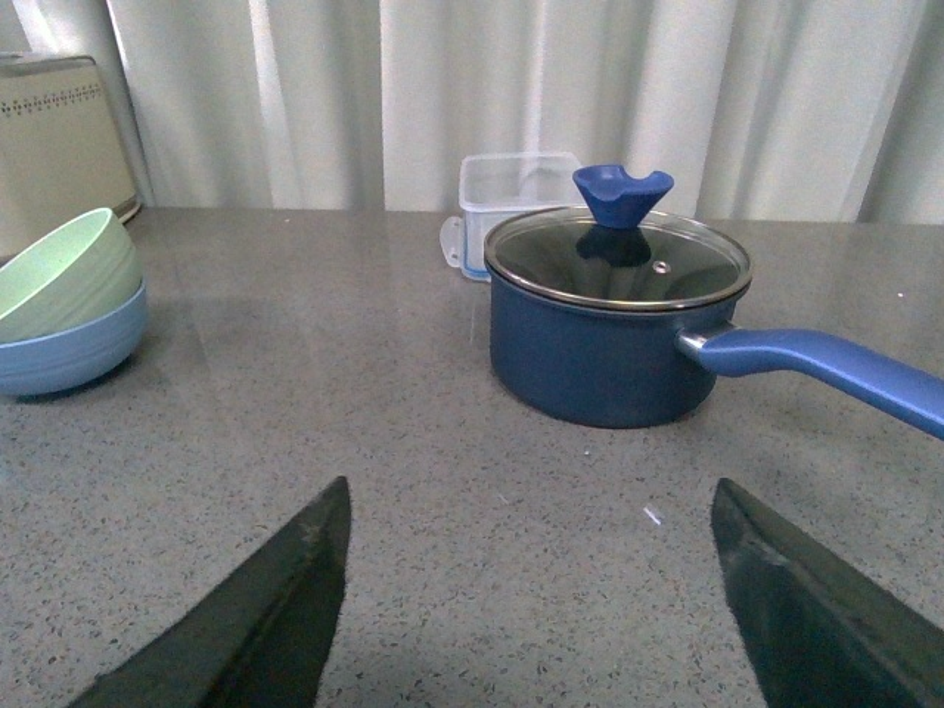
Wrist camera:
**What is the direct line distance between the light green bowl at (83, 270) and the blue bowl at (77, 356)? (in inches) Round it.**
2

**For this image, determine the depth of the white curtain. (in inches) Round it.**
27

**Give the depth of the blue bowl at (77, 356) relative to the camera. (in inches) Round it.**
15

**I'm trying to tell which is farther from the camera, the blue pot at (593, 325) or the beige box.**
beige box

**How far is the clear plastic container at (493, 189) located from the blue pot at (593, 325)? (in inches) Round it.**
18

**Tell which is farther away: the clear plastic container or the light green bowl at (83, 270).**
clear plastic container

